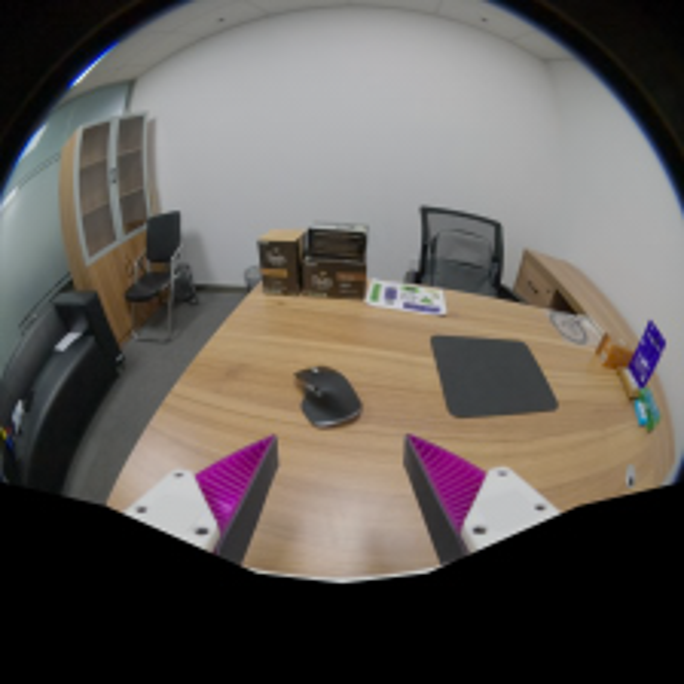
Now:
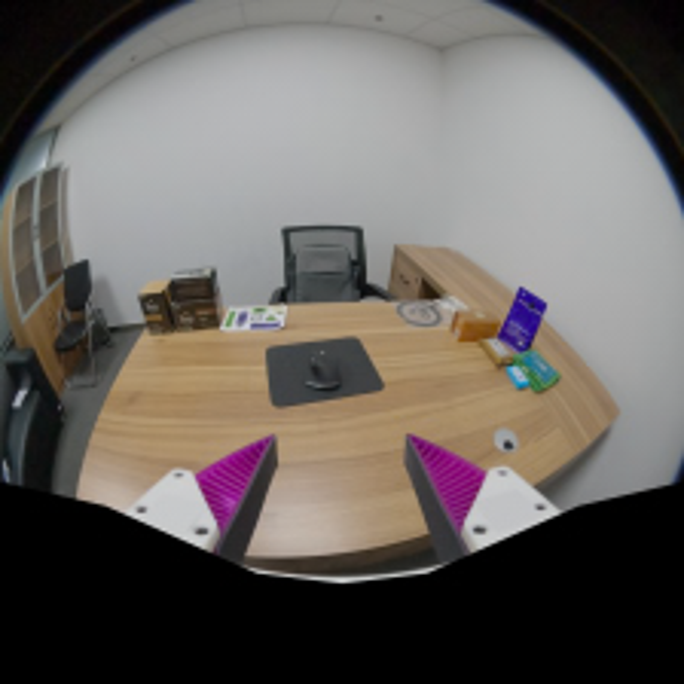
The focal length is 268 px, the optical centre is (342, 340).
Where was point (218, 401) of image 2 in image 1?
[373, 397]
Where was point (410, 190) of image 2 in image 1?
[536, 195]
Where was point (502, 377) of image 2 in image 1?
[632, 411]
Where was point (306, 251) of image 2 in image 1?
[448, 236]
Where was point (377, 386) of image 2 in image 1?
[552, 404]
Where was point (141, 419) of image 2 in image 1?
[247, 405]
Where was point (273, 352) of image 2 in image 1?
[439, 343]
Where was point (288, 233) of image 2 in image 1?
[426, 213]
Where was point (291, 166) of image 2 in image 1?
[420, 146]
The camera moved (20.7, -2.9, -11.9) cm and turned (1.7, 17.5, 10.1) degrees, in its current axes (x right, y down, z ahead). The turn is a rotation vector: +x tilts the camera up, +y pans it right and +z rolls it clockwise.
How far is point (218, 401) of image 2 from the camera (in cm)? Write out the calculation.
Same point in image 1: (373, 397)
Lens distortion: too large to triangulate
Depth by eye ≈ 52.6 cm
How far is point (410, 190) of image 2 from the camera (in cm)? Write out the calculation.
Same point in image 1: (536, 195)
Lens distortion: too large to triangulate
Depth by eye ≈ 173.6 cm
